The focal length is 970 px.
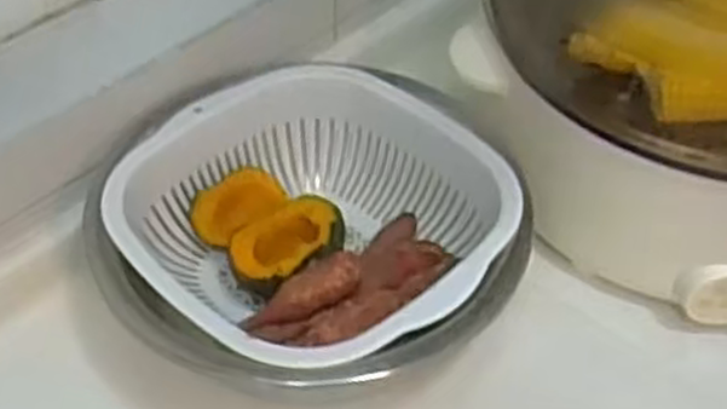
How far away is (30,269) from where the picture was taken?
68.4cm

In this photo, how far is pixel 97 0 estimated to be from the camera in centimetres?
74.7

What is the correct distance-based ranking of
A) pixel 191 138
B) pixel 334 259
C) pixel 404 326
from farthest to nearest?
pixel 191 138
pixel 334 259
pixel 404 326

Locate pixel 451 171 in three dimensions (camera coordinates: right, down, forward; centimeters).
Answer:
(6.4, -2.4, 71.0)

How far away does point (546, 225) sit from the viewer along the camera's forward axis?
765 millimetres

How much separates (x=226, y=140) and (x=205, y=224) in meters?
0.069

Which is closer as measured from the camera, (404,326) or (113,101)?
(404,326)

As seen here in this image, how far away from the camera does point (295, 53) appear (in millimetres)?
817

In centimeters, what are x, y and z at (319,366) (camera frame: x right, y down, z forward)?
(-2.6, 9.5, 56.7)

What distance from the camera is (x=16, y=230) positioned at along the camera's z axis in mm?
676

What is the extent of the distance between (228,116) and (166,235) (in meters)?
0.099

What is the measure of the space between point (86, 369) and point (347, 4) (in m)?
0.376

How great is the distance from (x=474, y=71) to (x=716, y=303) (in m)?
0.234

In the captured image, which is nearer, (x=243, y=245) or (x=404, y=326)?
(x=404, y=326)

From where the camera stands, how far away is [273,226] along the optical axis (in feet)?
2.203

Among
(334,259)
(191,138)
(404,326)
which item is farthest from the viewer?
(191,138)

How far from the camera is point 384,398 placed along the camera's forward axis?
26.52 inches

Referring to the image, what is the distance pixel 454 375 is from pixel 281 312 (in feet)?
0.431

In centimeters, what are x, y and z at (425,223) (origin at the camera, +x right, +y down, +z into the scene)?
(4.6, 1.4, 72.7)

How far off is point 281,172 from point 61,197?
16.3cm

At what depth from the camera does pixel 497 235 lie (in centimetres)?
62.9

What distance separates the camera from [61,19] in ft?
2.398
